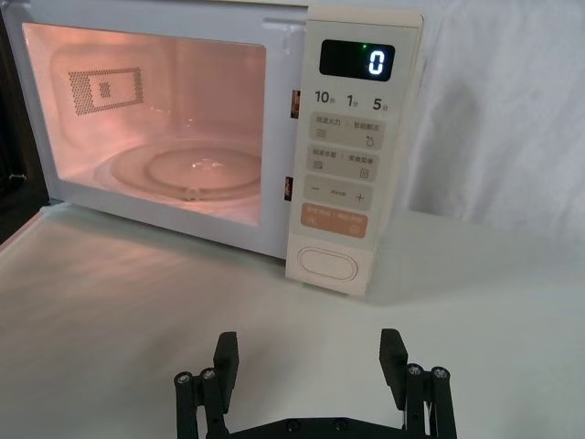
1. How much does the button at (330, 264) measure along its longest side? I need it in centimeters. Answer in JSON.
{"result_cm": 5.7}
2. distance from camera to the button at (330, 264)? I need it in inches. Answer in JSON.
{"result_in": 13.4}
